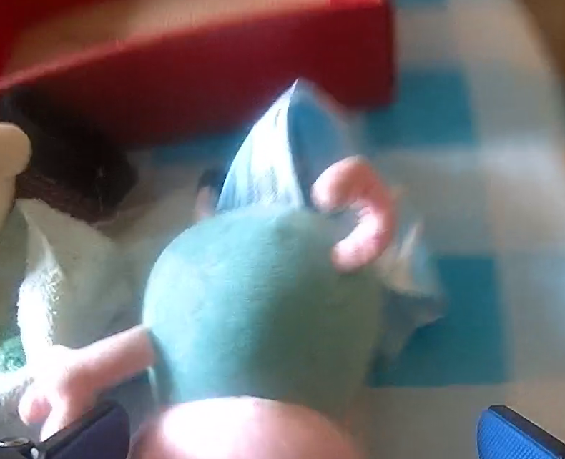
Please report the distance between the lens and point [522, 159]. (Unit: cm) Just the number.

23.1

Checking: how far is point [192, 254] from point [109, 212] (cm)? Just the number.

9.9

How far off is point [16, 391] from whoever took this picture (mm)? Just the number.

159

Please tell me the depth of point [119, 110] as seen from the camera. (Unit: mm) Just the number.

241

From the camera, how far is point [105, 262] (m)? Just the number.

0.191

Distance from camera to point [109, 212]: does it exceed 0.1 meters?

yes

